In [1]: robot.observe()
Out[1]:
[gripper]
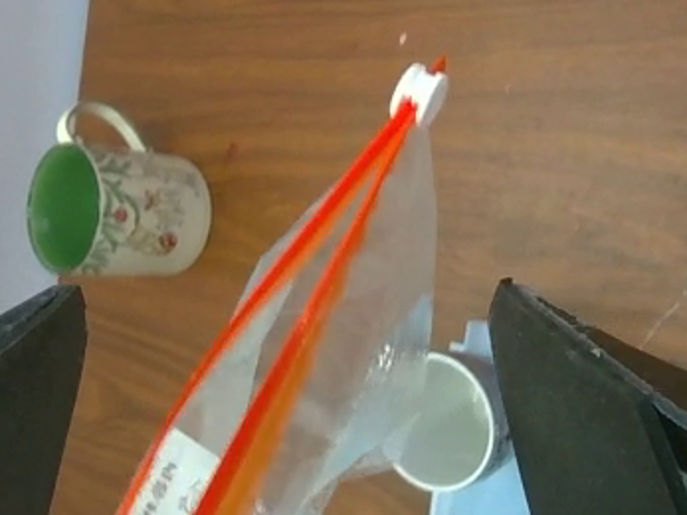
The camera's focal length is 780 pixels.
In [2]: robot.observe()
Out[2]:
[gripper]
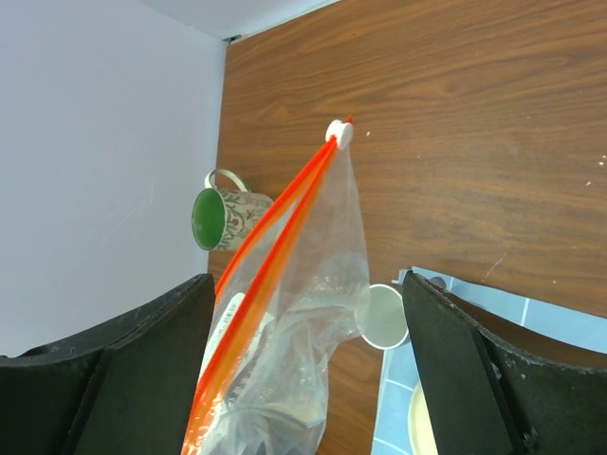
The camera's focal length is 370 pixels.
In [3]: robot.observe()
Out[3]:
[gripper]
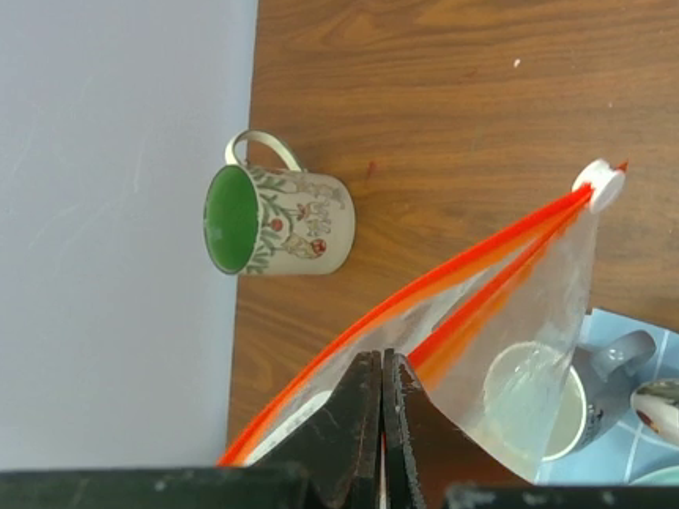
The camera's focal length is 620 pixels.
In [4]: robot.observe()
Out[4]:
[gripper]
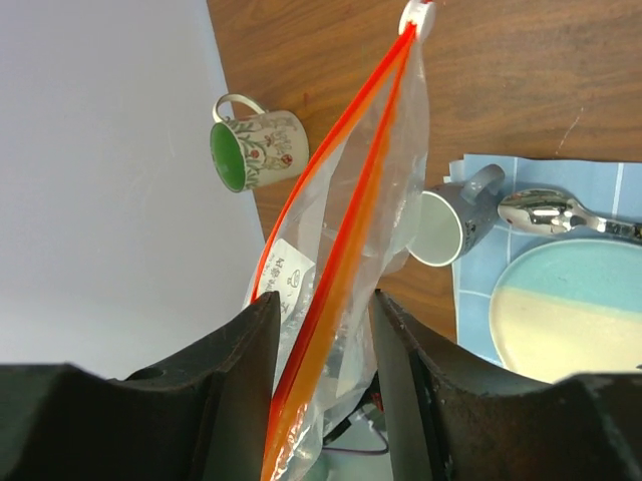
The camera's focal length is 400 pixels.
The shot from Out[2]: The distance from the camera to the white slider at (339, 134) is 205 millimeters.
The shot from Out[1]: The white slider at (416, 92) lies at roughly 217 millimeters from the camera.
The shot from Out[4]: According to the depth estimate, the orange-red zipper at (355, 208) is 146 millimeters from the camera.
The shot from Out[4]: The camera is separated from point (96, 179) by 643 millimeters.
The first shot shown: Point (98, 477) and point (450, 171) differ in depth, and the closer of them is point (450, 171).
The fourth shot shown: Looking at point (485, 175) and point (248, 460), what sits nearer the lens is point (248, 460).
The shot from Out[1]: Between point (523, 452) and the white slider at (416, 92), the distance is 116 millimeters.
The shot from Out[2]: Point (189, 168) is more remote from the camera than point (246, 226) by 192 millimeters.
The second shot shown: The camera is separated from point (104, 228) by 684 millimeters.
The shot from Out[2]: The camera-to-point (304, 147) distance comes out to 606 millimeters.
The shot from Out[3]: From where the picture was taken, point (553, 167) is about 438 millimeters away.
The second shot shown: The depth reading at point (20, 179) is 586 millimeters.
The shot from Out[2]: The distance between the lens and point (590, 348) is 339 millimeters.
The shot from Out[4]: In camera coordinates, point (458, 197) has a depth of 326 millimeters.
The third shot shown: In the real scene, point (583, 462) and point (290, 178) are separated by 348 millimeters, point to point.
